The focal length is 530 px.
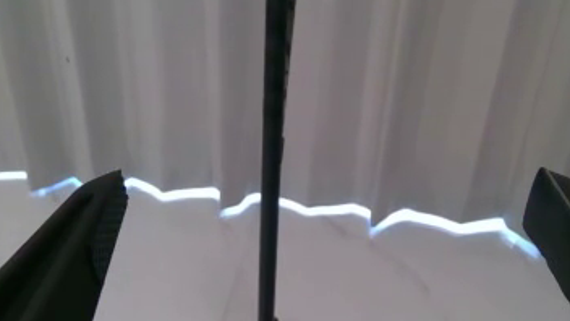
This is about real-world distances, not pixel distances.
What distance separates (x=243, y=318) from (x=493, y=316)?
0.544 metres

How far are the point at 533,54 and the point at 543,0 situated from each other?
11.8cm

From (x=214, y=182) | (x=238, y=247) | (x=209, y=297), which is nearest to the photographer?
(x=209, y=297)

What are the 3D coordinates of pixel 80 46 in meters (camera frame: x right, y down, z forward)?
(-0.511, -0.284, 1.340)

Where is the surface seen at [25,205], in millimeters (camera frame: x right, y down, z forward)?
(-692, 120, 1397)

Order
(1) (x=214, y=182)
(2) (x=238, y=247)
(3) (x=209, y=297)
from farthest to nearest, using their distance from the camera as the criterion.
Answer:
(1) (x=214, y=182), (2) (x=238, y=247), (3) (x=209, y=297)

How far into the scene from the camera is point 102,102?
4.642ft

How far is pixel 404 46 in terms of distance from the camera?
125.2 centimetres

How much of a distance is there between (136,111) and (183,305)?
57.7 cm

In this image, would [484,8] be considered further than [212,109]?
No

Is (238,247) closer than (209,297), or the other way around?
(209,297)

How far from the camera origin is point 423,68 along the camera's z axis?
1.281 meters

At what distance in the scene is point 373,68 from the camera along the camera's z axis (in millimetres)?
1293

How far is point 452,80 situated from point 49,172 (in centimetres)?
111.6

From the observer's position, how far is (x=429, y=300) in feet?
3.821

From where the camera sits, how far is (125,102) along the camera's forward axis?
4.675ft

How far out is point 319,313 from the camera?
110.8 cm

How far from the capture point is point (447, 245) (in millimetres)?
1356

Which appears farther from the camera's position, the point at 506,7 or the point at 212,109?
the point at 212,109

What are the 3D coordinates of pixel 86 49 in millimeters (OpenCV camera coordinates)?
(-498, -277, 1349)

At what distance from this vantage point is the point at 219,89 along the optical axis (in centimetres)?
133.6

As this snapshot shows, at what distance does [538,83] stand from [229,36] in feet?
2.434

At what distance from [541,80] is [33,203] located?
132.5cm
